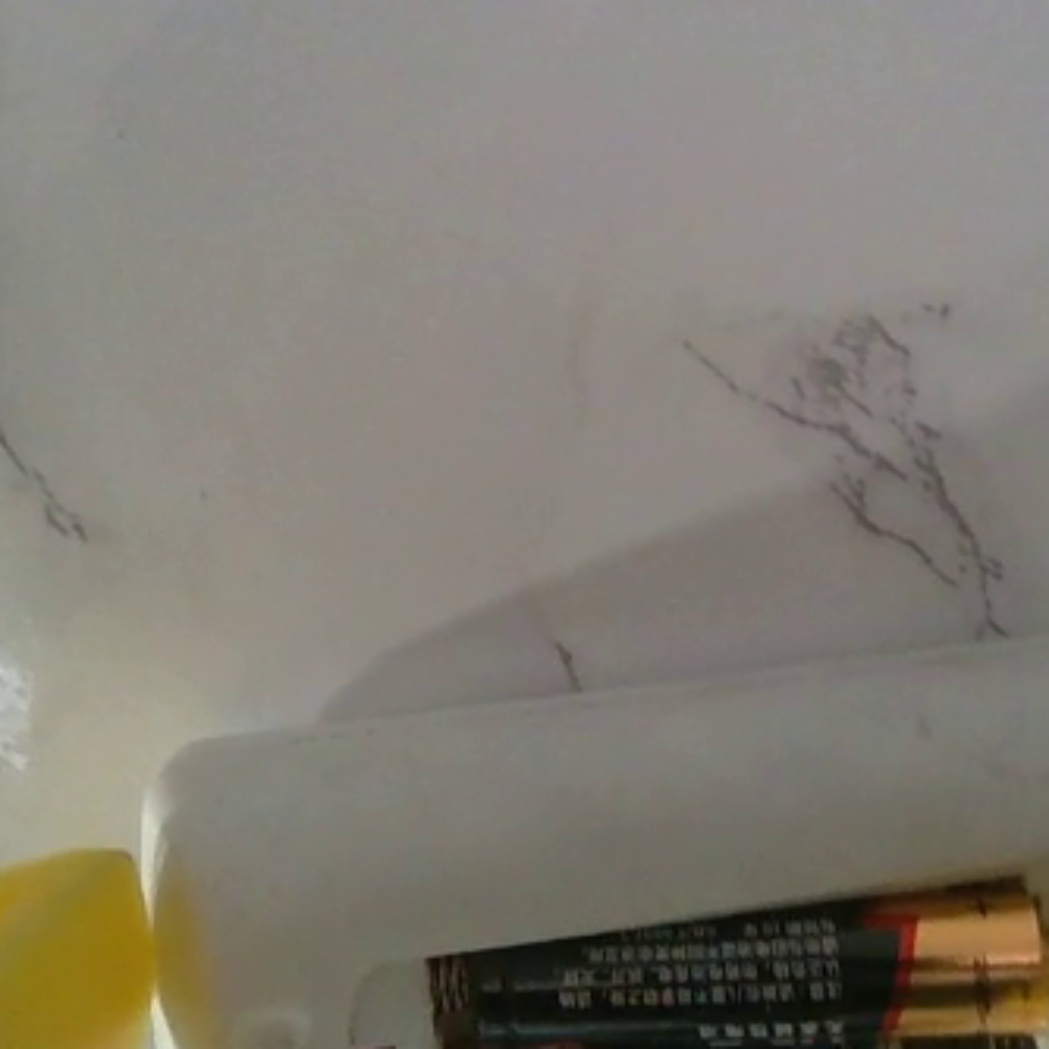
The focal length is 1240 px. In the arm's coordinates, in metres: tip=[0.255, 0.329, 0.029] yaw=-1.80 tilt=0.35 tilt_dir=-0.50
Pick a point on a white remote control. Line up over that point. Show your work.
White remote control: at (858, 761)
Going straight down, the gripper lands at: (613, 920)
Gap right in the picture ~ 0.020 m
Gap up in the picture ~ 0.011 m
Picture right, in the arm's axes = (cos(yaw), sin(yaw)) = (cos(-1.80), sin(-1.80)) = (-0.227, -0.974)
Picture up, in the arm's axes = (-sin(yaw), cos(yaw)) = (0.974, -0.227)
Move = gap right * picture right + gap up * picture up = 0.020 * (-0.227, -0.974) + 0.011 * (0.974, -0.227) = (0.006, -0.022) m
Target = tip + move = (0.255, 0.329) + (0.006, -0.022) = (0.261, 0.307) m
Length of the move = sqrt(0.006**2 + (-0.022)**2) = 0.023 m
Already lined up (within 0.02 m)? 0.023 >= 0.02, so no
